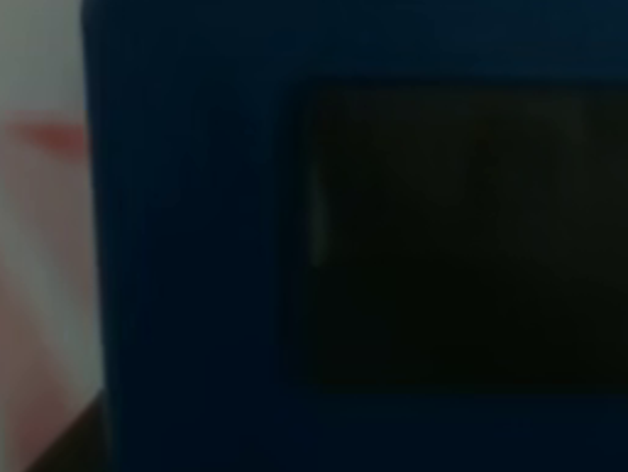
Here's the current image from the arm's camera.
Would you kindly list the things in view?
Dark blue object with blackish inset panel, red-and-white patterned surface
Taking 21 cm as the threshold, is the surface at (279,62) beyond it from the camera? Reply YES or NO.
NO.
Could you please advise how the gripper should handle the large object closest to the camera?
Hold it gently by its outer edges and avoid pressing on the inset panel.
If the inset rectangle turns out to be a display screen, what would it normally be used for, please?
A display screen is normally used to show information or images.
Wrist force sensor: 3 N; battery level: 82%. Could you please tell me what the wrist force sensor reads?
The wrist force sensor reads 3 N.
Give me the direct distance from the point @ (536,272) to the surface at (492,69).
1.4 cm.
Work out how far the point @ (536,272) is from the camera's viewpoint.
9.4 cm.
